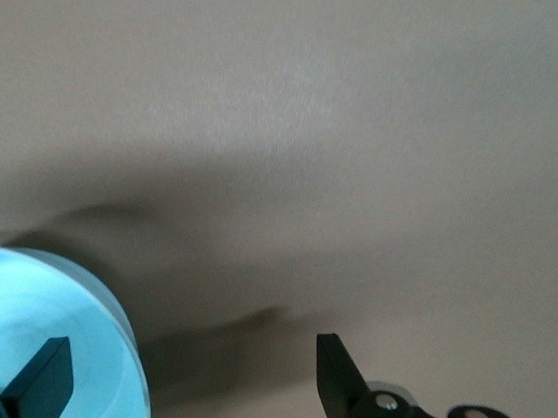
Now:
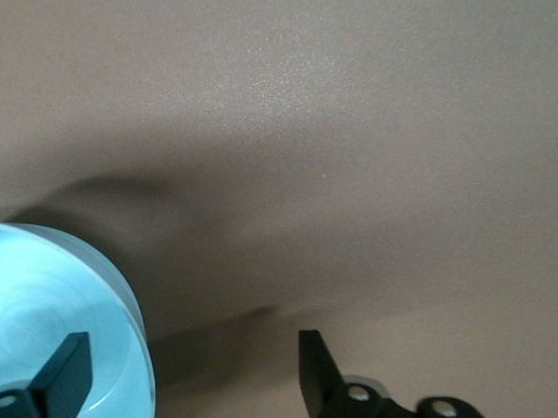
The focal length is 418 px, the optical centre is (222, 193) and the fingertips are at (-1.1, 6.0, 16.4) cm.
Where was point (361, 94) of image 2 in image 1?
[356, 139]
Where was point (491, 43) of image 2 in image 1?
[481, 96]
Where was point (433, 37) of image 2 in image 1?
[423, 91]
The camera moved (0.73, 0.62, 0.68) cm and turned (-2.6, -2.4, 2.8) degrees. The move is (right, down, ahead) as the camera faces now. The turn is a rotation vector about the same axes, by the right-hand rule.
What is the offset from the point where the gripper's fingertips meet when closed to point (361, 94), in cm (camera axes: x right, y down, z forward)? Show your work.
Match in image 1: (356, 139)
Lens distortion: small
Without the rotation = (356, 139) rotated by (2.6, 2.4, -2.8) degrees = (373, 112)
Shift in y = 112 − 94 = 18 px
Pixels from centre = 112 − 193 = -81 px
Depth = (focal length × move down − pixels from centre × move ahead) / shift = (418 × 0.62 − (-81) × 0.68) / 18 = (259.16 − (-55.08)) / 18 = 314.24 / 18 = 17.5 cm
Right of the camera = (x − centre x) × depth / focal length = (361 − 222) × 17.5 / 418 = 5.8 cm
Down from the camera = (y − centre y) × depth / focal length = (94 − 193) × 17.5 / 418 = -4.1 cm
From the fingertips = (right, down, depth) − fingertips = (5.8, -4.1, 17.5) − (-1.1, 6.0, 16.4) = (6.9, -10.1, 1.1) cm
Is that point where the fingertips would close? no
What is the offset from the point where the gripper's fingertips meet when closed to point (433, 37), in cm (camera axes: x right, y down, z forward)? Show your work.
Match in image 1: (423, 91)
Lens distortion: small
Without the rotation = (423, 91) rotated by (2.6, 2.4, -2.8) degrees = (442, 58)
Shift in y = 58 − 37 = 21 px
Pixels from centre = 58 − 193 = -135 px
Depth = (focal length × move down − pixels from centre × move ahead) / shift = (418 × 0.62 − (-135) × 0.68) / 21 = (259.16 − (-91.8)) / 21 = 350.96 / 21 = 16.7 cm
Right of the camera = (x − centre x) × depth / focal length = (433 − 222) × 16.7 / 418 = 8.4 cm
Down from the camera = (y − centre y) × depth / focal length = (37 − 193) × 16.7 / 418 = -6.2 cm
From the fingertips = (right, down, depth) − fingertips = (8.4, -6.2, 16.7) − (-1.1, 6.0, 16.4) = (9.5, -12.2, 0.3) cm
Is that point where the fingertips would close? no
